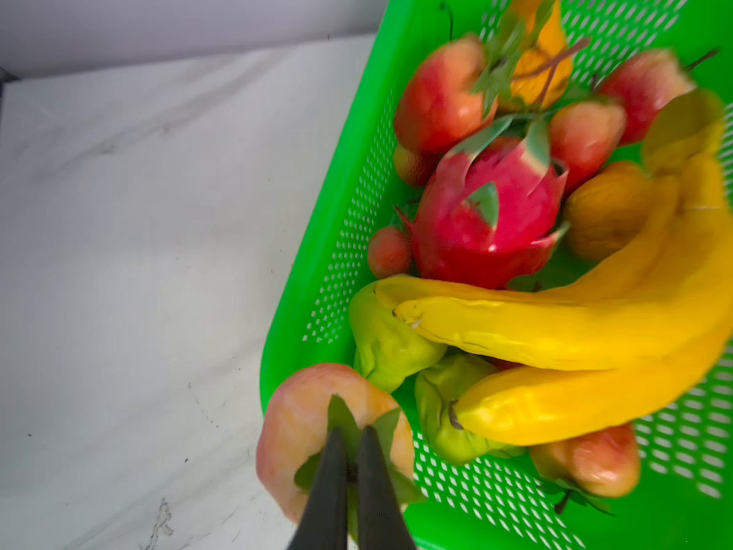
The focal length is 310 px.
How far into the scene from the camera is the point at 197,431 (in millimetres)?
254

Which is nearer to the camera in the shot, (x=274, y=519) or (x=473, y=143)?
(x=473, y=143)

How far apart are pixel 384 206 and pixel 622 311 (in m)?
0.176

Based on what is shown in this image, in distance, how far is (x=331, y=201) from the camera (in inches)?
7.27

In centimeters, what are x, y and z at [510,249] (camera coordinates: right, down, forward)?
(8.5, -1.4, 18.8)

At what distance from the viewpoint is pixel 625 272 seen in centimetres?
17.2

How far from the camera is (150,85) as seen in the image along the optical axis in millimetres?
312

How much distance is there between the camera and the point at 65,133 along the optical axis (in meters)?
0.304

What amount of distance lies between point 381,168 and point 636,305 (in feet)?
0.573

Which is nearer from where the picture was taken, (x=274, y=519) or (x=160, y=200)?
(x=274, y=519)

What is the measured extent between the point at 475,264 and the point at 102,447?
326 millimetres

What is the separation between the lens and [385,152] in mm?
245

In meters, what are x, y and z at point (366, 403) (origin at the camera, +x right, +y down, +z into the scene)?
(0.000, 0.041, 0.105)

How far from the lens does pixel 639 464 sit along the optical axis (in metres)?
0.195

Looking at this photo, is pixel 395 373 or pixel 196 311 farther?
pixel 196 311

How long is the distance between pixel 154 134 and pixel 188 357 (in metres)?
0.210

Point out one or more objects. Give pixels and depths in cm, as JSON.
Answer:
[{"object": "pink dragon fruit", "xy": [489, 223], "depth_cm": 17.2}]

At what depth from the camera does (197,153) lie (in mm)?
296
